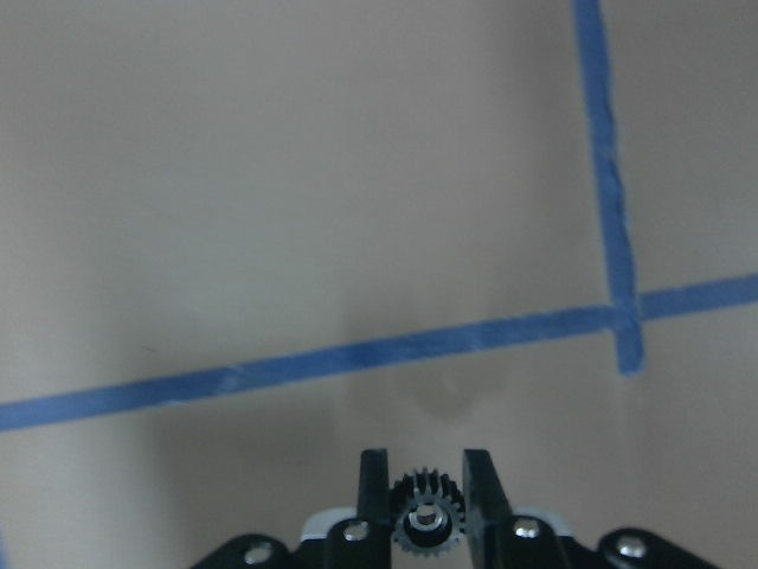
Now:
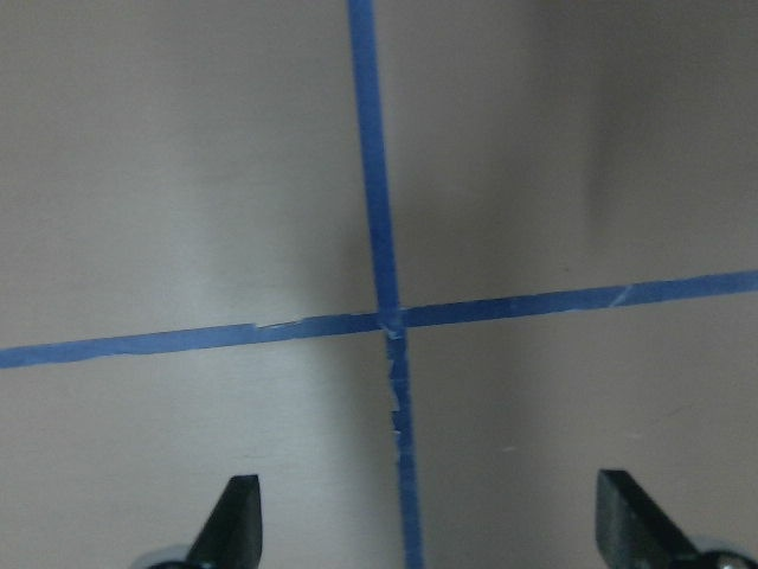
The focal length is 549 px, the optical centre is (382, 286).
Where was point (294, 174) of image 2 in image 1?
out of view
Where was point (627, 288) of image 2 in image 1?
[237, 370]
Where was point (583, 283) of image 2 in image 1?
[177, 367]
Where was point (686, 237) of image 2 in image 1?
[295, 300]
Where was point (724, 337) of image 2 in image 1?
[375, 425]
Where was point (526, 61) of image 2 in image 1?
[50, 97]
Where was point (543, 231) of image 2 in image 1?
[112, 304]
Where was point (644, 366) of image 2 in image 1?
[280, 471]
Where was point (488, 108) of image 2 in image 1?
[14, 156]
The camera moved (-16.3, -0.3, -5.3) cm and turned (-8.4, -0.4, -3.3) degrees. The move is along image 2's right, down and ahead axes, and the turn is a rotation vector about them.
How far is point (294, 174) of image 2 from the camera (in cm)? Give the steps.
Same point in image 1: out of view, so can't triangulate
Estimated depth ≈ 23.7 cm
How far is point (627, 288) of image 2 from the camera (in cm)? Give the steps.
Same point in image 1: (237, 370)
Lens distortion: small
Without the rotation = (237, 370) rotated by (8.4, 0.4, 3.3) degrees = (240, 281)
Shift in x = 240 - 627 = -387 px
Pixels from centre = 240 - 382 = -142 px
Depth = (focal length × move right - pixels from centre × move ahead) / shift = (549 × (-16.3) - (-142) × (-5.3)) / (-387) = (-8948.7 - 752.6) / (-387) = -9701.3 / (-387) = 25.1 cm
